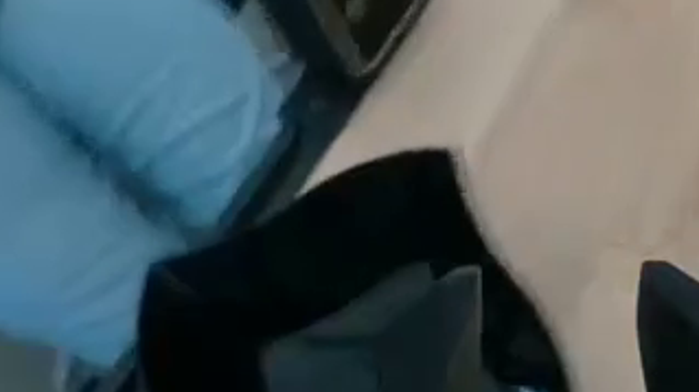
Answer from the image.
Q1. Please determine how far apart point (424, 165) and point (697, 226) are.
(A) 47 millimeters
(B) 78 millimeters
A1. B

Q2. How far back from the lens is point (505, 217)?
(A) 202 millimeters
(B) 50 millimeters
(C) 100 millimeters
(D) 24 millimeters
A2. A

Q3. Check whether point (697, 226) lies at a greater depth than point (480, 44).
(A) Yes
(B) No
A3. B

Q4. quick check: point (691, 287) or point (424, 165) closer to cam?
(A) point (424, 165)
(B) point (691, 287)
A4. B

